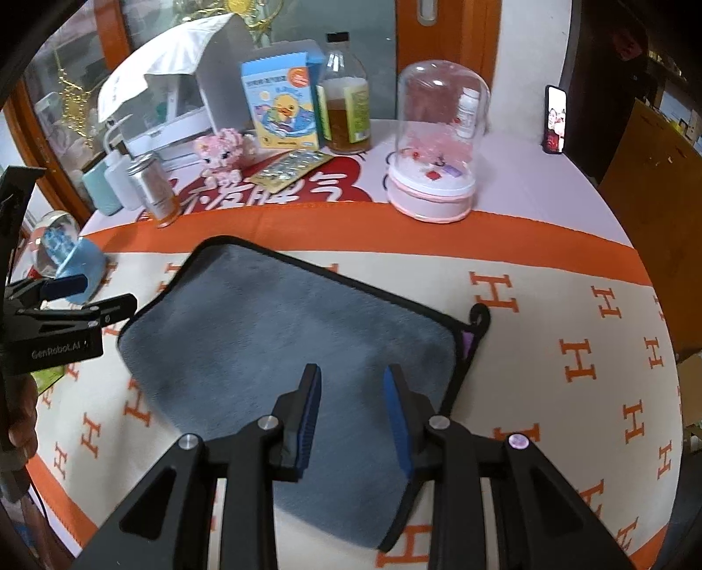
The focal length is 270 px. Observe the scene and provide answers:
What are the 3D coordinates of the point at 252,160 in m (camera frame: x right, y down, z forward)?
(-0.161, -0.230, 0.374)

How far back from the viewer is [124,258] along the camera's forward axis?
0.302 m

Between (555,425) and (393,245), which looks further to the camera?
(393,245)

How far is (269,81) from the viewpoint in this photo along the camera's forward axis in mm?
292

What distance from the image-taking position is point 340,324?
8.62 inches

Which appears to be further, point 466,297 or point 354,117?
point 354,117

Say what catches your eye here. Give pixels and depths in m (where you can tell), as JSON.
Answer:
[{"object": "towel", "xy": [272, 324], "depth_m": 0.222}, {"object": "glass dome", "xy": [434, 140]}]

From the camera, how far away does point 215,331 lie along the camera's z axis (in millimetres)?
218

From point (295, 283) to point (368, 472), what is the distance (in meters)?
0.169

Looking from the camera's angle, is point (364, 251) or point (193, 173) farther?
point (193, 173)

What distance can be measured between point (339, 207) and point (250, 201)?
129mm

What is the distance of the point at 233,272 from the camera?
9.91 inches

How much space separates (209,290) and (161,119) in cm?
40.6

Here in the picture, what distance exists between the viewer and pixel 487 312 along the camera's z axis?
0.222m

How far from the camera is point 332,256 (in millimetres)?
268

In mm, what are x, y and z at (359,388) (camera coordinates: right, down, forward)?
(5, 64, 189)

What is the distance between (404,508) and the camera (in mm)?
130

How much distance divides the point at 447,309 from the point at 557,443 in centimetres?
16.5
